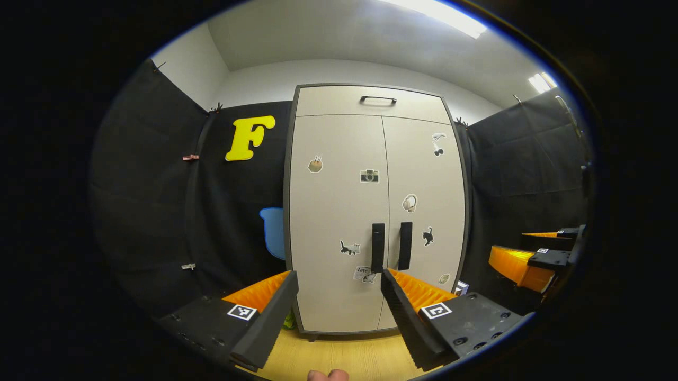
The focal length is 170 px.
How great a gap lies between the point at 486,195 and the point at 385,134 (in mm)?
963

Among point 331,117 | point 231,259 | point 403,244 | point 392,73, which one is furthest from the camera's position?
point 392,73

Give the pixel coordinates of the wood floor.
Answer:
(344, 357)

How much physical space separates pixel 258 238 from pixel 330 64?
4.935ft

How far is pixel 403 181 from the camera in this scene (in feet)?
1.400

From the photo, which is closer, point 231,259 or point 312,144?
point 312,144

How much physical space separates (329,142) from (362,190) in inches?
6.48

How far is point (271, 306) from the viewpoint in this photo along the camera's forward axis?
0.258ft

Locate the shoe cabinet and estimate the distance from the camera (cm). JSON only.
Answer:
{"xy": [376, 211], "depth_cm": 41.9}

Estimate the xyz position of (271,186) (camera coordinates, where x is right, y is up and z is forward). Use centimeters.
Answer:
(-34.4, 4.4, 79.0)

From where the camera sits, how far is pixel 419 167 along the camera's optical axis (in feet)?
1.416

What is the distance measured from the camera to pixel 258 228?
0.754 metres

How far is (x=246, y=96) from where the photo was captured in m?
0.831

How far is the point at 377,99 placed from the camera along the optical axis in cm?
45.2

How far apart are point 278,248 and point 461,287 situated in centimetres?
85.6

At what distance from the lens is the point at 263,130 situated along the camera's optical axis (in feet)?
2.617

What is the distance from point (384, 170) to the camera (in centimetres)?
42.9

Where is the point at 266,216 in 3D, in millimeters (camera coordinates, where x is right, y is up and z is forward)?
(-368, -121, 765)

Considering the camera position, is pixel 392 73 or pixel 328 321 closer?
pixel 328 321
